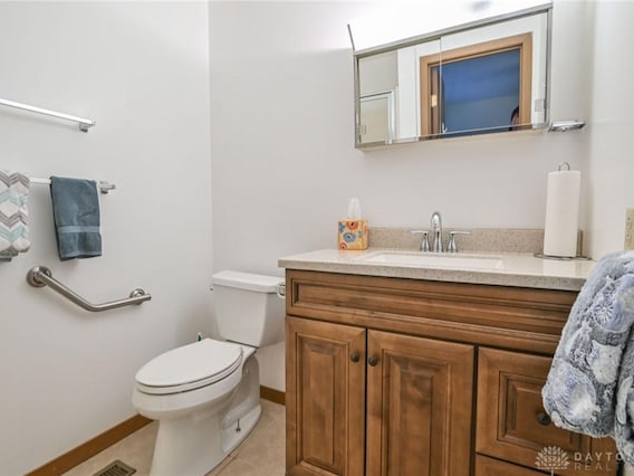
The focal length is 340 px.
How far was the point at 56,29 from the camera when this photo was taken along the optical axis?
1329 mm

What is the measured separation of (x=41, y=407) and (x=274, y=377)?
107cm

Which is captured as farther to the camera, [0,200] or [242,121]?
[242,121]

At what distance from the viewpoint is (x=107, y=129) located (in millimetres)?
1528

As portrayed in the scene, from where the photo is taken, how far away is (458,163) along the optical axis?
1.45 meters

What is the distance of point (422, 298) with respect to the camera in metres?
1.02

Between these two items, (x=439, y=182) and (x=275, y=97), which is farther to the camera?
(x=275, y=97)

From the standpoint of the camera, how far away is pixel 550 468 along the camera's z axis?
882 millimetres

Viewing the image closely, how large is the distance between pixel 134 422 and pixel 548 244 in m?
2.00

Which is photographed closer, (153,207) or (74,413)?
(74,413)

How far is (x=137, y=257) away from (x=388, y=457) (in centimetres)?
142

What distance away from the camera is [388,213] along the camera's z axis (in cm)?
160

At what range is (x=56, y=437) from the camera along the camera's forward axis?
4.46 feet

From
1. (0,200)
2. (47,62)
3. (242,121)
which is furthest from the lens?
(242,121)

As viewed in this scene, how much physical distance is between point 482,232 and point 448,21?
874mm

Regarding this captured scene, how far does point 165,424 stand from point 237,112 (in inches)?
64.3

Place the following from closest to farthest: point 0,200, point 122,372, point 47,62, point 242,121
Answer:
point 0,200
point 47,62
point 122,372
point 242,121

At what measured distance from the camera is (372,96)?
1568 millimetres

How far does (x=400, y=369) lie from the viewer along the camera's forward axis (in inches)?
41.4

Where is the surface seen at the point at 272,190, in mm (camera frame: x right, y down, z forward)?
(-250, -266, 1885)

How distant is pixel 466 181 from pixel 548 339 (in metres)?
0.75

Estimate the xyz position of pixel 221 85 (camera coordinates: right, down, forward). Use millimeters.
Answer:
(-582, -925, 2027)

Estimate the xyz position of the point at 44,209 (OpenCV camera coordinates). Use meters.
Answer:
(-1.10, -0.11, 1.31)
